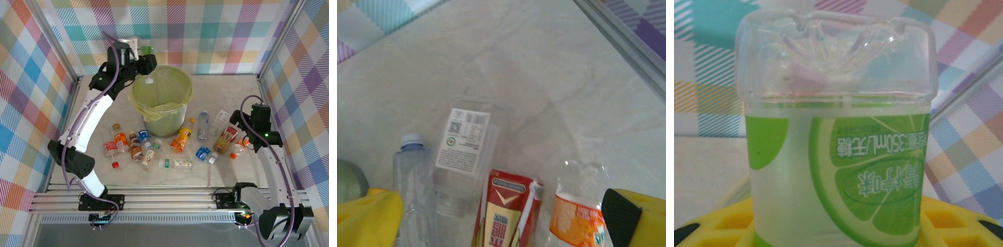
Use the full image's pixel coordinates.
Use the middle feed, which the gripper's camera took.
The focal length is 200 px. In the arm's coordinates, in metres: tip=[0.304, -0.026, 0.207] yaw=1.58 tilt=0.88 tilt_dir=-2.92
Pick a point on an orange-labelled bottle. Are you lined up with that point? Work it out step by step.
Orange-labelled bottle: at (576, 218)
Going straight down, the gripper lands at: (534, 204)
Offset right in the picture ≈ 0.042 m
Offset up in the picture ≈ -0.014 m
Picture right, in the arm's axes = (cos(yaw), sin(yaw)) = (cos(1.58), sin(1.58)) = (-0.009, 1.000)
Picture up, in the arm's axes = (-sin(yaw), cos(yaw)) = (-1.000, -0.009)
Move = offset right × picture right + offset up × picture up = 0.042 × (-0.009, 1.000) + (-0.014) × (-1.000, -0.009) = (0.014, 0.042) m
Goal = tip + move = (0.304, -0.026) + (0.014, 0.042) = (0.318, 0.016) m
Length of the move = √(0.014² + 0.042²) = 0.044 m
Lined up (within 0.02 m)? 0.044 ≥ 0.02, so no
